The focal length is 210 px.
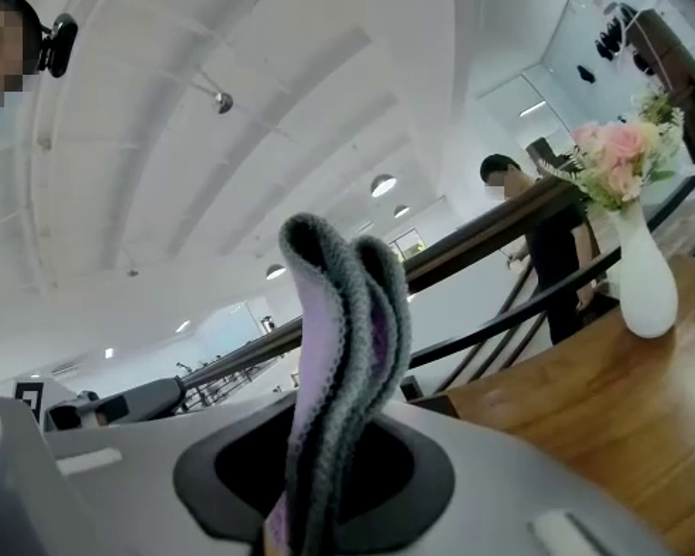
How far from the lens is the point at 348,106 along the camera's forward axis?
11.598 ft

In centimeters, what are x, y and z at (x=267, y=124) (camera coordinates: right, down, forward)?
(-132.9, -274.1, 320.3)

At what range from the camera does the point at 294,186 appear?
491.1 cm

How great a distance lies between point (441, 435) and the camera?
6.3 cm

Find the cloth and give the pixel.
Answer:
[345,343]

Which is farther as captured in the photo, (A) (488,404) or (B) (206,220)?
(B) (206,220)

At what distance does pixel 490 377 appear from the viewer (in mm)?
410

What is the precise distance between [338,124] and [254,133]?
1.649 meters

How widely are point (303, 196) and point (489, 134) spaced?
4.253m

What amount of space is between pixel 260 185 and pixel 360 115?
2600 mm

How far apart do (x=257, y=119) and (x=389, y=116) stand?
270.0 centimetres

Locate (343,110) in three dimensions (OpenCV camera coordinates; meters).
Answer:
(0.009, -3.224, 3.596)

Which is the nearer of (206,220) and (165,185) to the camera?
(165,185)

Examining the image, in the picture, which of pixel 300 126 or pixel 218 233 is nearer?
pixel 300 126

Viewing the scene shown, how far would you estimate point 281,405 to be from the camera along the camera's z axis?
0.075m

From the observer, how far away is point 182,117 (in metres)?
2.194

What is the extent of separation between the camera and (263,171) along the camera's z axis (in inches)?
161.69

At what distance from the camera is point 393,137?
181.21 inches
